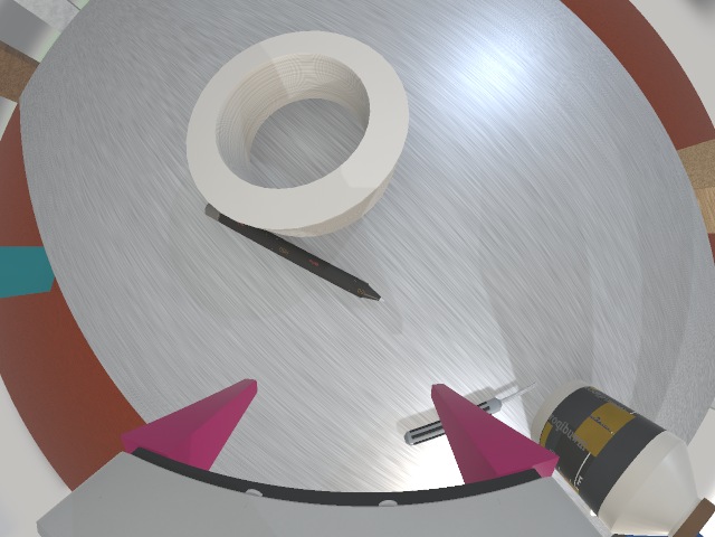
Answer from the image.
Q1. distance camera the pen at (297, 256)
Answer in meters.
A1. Its depth is about 0.153 meters.

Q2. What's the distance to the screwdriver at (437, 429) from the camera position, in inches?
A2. Somewhere near 6.2 inches.

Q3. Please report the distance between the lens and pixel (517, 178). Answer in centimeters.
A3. The camera is 15.9 centimeters from pixel (517, 178).

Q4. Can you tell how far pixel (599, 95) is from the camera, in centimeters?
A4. Close to 15.3 centimeters.

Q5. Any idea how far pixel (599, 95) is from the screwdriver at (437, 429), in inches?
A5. About 12.6 inches, straight-line.

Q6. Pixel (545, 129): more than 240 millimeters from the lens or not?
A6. No

